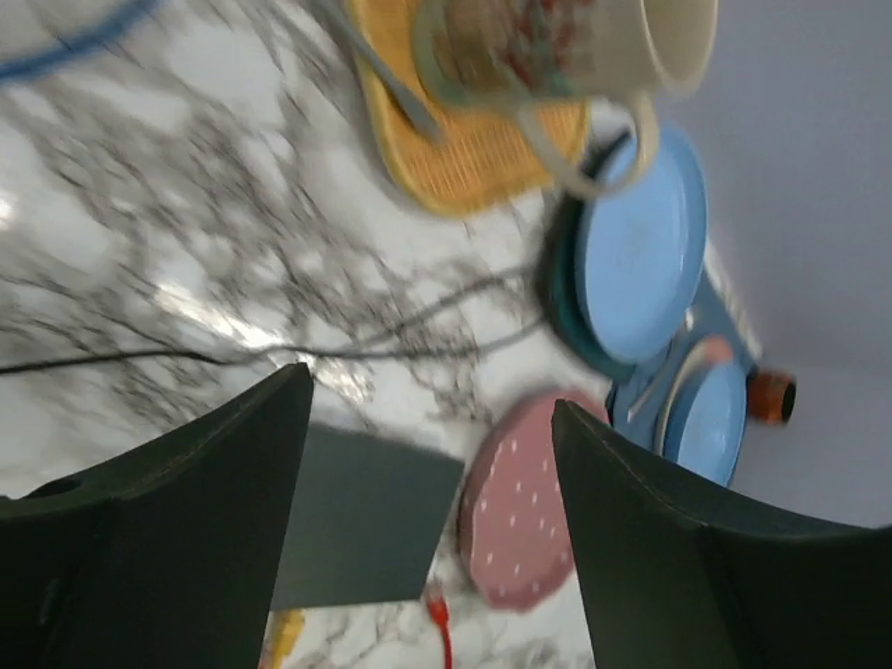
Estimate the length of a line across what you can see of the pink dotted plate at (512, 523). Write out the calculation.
Physical size ≈ 18.1 cm
Edge pixels: (500, 608), (550, 392)
Size in pixels = √((550 − 500)² + (608 − 392)²) = 222 px
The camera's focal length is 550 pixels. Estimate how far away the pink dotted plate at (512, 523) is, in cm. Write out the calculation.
Distance from the camera = focal length × physical size ÷ size in pixels = 550 × 18.1 ÷ 222 = 44.8 cm
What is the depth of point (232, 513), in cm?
10.2
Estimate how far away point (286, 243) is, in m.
0.29
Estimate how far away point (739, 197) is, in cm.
56.3
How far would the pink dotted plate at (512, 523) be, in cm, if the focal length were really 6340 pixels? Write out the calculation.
Distance from the camera = focal length × physical size ÷ size in pixels = 6340 × 18.1 ÷ 222 = 516.9 cm
